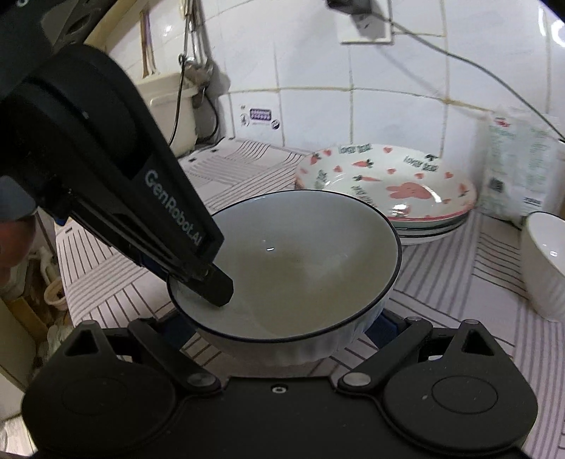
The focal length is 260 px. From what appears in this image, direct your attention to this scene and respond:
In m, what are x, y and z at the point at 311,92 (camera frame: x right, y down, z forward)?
(0.059, -0.263, 0.394)

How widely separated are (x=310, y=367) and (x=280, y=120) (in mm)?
457

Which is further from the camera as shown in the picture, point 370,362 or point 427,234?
point 427,234

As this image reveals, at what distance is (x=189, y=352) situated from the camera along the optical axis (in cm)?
16.5

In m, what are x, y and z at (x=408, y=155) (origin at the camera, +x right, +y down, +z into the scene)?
(0.178, -0.120, 0.310)

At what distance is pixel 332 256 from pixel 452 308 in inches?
4.55

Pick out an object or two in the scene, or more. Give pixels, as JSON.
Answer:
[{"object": "cable", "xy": [459, 57]}]

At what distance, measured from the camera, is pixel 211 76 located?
0.513 meters

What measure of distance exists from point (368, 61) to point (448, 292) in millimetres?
332

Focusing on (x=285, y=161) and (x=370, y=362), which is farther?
(x=285, y=161)

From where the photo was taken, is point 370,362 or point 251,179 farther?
point 251,179

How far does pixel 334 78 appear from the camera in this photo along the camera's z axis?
353 mm

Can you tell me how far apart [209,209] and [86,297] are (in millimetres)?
190

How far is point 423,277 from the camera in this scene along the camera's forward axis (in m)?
0.197

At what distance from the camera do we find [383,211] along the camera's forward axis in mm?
243

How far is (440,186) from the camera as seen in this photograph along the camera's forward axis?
0.261 metres

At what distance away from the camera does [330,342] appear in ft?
0.285

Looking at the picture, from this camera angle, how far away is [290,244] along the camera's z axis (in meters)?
0.162
